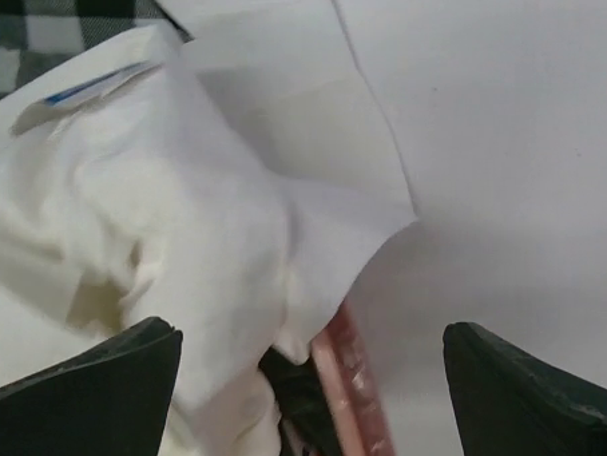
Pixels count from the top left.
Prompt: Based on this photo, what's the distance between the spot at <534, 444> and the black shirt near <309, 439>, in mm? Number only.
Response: 187

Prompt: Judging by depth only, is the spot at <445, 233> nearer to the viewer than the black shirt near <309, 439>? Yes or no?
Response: No

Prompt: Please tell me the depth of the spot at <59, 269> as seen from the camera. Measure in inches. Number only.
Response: 7.9

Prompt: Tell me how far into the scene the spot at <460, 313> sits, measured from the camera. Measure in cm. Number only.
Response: 35.2

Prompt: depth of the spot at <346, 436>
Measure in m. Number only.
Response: 0.192

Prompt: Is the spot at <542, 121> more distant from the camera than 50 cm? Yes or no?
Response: No

